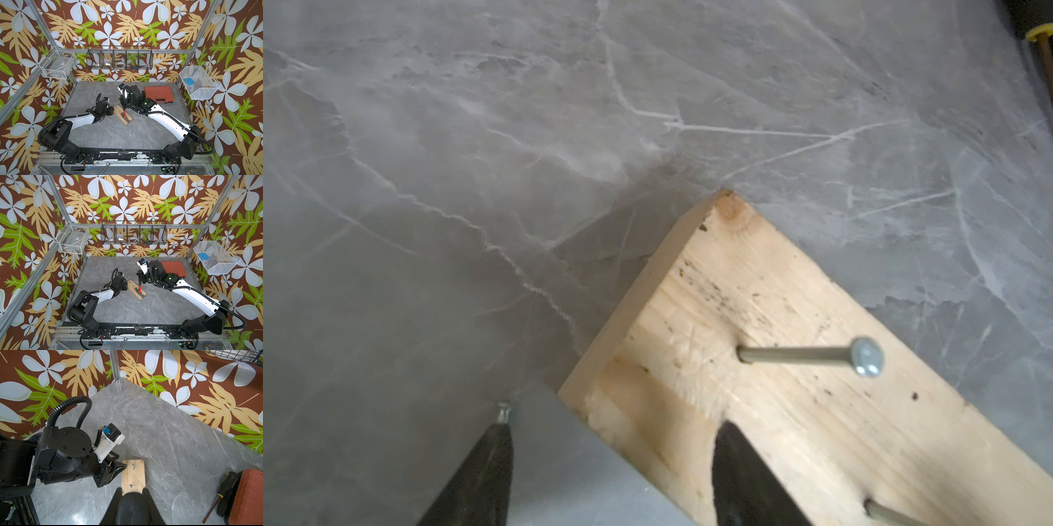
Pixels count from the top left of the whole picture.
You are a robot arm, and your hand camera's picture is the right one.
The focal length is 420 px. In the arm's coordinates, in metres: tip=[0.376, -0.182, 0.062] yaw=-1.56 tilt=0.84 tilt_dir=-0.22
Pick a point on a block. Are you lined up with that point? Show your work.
Block: pixel (792, 428)
Going straight down, the gripper lands at: (601, 442)
Error right in the image ≈ 0.055 m
Error up in the image ≈ 0.001 m
Image right, in the arm's axes = (cos(yaw), sin(yaw)) = (cos(-1.56), sin(-1.56)) = (0.011, -1.000)
Image up, in the arm's axes = (-sin(yaw), cos(yaw)) = (1.000, 0.011)
Move = error right × image right + error up × image up = 0.055 × (0.011, -1.000) + 0.001 × (1.000, 0.011) = (0.002, -0.055) m
New position = tip + move = (0.376, -0.182) + (0.002, -0.055) = (0.378, -0.237) m
Length of the move = √(0.002² + (-0.055)²) = 0.055 m
Lined up (within 0.02 m)? 0.055 ≥ 0.02, so no
